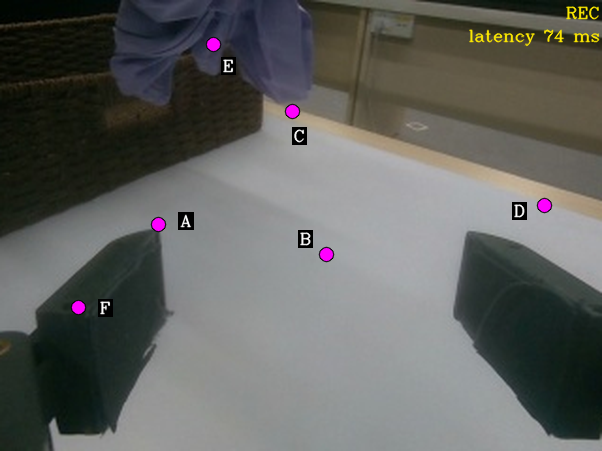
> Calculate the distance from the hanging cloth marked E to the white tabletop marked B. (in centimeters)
approximately 18.3 centimetres
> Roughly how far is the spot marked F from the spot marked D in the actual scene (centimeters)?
approximately 47.7 centimetres
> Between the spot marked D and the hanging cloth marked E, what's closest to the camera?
the hanging cloth marked E
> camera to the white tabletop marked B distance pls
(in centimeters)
approximately 34.5 centimetres
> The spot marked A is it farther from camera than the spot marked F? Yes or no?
yes
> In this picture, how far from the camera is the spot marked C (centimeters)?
approximately 65.1 centimetres
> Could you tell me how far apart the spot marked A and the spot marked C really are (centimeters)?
approximately 36.0 centimetres
